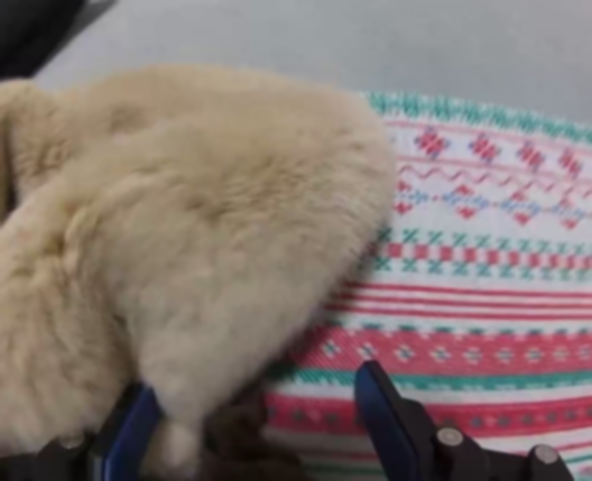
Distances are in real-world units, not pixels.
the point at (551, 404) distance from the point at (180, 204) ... 16 centimetres
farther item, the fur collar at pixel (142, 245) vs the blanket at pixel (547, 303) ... the blanket
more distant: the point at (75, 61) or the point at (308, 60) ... the point at (75, 61)
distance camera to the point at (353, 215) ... 11 centimetres
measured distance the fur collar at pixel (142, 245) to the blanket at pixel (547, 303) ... 15 centimetres
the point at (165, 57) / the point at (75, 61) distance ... 13 centimetres
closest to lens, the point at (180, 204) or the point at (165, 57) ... the point at (180, 204)
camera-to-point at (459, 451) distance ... 6 centimetres
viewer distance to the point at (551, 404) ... 11 centimetres
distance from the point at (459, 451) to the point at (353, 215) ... 7 centimetres
